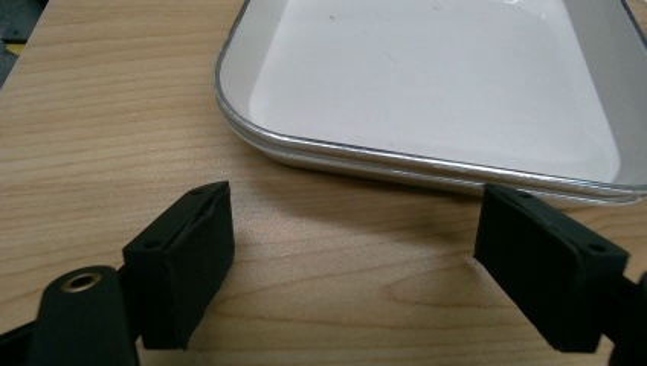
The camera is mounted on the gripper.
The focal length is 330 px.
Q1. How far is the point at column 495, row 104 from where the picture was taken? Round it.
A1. 5 inches

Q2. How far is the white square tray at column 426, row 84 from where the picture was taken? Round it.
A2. 5 inches

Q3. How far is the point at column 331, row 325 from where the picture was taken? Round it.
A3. 4 inches

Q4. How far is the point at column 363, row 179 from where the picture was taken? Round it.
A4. 5 inches

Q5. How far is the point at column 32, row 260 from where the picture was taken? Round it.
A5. 4 inches

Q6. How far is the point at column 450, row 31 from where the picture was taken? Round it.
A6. 6 inches

